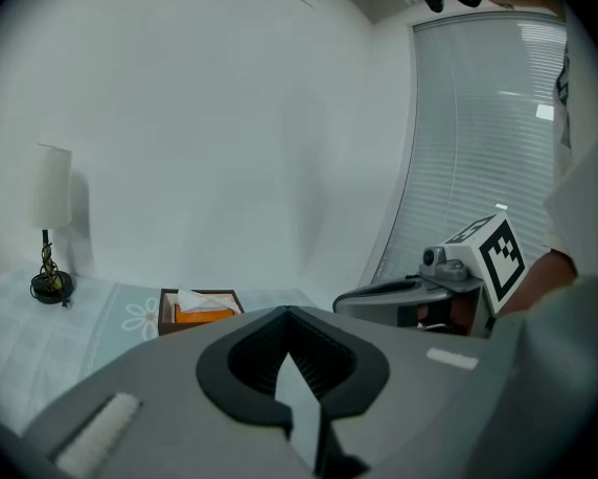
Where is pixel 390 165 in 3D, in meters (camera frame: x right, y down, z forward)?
(0.343, -0.271, 0.510)

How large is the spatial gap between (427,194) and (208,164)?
2.253 ft

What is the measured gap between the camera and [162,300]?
0.28 metres

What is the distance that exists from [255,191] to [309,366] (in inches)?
20.17

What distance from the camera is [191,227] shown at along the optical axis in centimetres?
42.2

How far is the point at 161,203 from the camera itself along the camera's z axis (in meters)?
0.35

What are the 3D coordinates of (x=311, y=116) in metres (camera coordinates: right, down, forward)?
(0.052, -0.485, 0.525)

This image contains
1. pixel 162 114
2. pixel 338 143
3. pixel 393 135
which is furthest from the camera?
pixel 338 143

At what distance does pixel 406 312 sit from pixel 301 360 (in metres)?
0.09

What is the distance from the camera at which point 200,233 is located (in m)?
0.44

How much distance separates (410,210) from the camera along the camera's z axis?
0.46 m

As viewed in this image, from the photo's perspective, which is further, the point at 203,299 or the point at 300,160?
the point at 300,160

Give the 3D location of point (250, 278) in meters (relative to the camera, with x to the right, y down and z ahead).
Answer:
(-0.192, 0.157, 0.602)

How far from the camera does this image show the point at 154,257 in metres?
0.38

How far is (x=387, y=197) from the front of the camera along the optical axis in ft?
1.69

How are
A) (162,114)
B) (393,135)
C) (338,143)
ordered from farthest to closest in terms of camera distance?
(338,143) → (393,135) → (162,114)

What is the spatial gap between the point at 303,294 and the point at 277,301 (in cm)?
16.6

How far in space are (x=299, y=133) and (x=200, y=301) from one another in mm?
621

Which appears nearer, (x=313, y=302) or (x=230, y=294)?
(x=230, y=294)

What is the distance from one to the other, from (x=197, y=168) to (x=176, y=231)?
0.647 feet

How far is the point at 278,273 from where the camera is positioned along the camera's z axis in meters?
0.68

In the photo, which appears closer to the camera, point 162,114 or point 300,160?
point 162,114

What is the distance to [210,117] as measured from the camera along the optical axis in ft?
1.14
